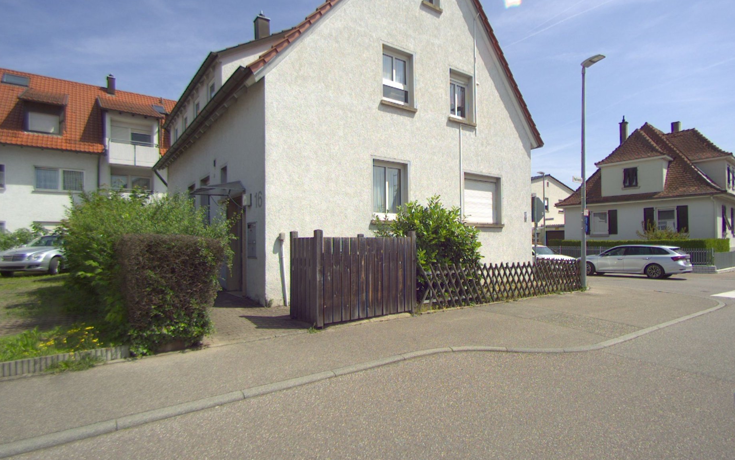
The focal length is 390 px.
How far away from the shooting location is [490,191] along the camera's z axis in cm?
1197

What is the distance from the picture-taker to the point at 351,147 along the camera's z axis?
8.79 metres

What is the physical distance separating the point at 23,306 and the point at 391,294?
7067 millimetres

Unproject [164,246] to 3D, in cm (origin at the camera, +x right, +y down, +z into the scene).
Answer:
(-244, 19, 473)

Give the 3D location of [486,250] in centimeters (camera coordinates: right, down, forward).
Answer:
(351, 58, 1150)

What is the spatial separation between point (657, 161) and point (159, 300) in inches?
1209

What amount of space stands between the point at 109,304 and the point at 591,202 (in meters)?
30.8

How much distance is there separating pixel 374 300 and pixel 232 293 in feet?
12.5

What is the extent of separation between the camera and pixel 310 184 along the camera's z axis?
8148mm

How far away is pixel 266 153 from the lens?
7.63 meters

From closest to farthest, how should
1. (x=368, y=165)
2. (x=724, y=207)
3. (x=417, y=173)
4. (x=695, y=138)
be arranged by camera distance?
(x=368, y=165) → (x=417, y=173) → (x=724, y=207) → (x=695, y=138)

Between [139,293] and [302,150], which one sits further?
[302,150]

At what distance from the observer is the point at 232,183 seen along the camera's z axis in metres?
8.99

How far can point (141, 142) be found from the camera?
2751 cm

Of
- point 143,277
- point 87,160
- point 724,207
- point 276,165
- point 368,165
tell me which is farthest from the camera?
point 724,207

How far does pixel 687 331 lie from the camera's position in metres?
6.33

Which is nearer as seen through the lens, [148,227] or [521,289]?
[148,227]

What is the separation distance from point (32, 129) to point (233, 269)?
1960 cm

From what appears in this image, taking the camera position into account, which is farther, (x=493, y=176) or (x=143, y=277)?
(x=493, y=176)

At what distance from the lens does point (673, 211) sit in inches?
984

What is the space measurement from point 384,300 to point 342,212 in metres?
2.47

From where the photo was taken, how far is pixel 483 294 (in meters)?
8.50

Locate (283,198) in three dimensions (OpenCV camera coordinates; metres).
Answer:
(-1.66, -0.59, 7.80)
